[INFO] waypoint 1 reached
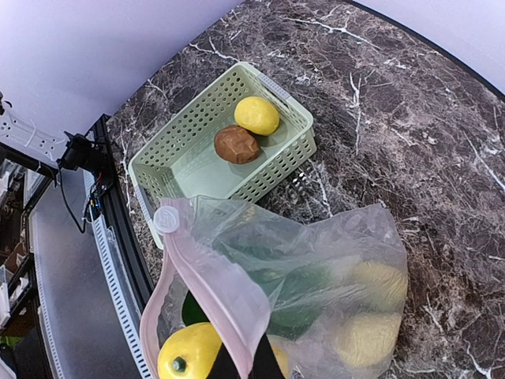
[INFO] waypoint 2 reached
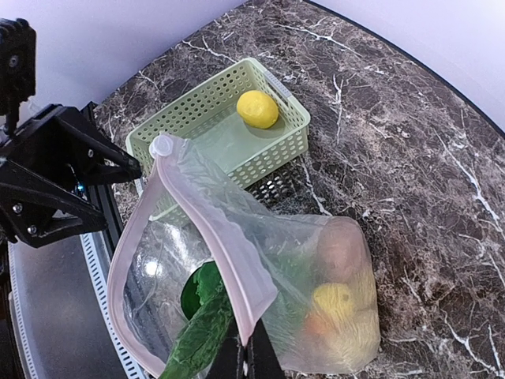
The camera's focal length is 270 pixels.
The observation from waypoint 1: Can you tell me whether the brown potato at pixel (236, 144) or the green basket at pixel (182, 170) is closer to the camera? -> the brown potato
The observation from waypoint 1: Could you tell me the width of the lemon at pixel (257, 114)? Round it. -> about 8 centimeters
